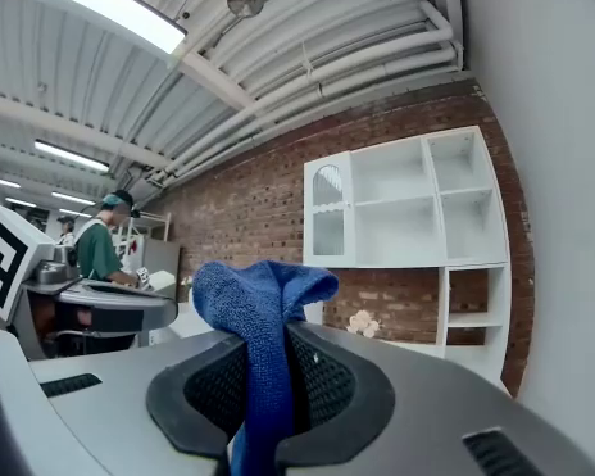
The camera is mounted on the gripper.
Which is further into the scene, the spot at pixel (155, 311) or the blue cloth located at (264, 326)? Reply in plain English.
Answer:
The spot at pixel (155, 311) lies farther out.
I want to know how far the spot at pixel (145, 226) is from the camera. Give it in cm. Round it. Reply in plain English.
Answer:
It's about 294 cm away.
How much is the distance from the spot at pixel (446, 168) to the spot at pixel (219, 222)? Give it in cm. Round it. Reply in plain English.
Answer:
Roughly 209 cm.
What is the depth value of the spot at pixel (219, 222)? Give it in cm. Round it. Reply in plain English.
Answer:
I'd say 208 cm.
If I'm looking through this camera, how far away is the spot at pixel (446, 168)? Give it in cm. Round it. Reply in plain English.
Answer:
That's 94 cm.
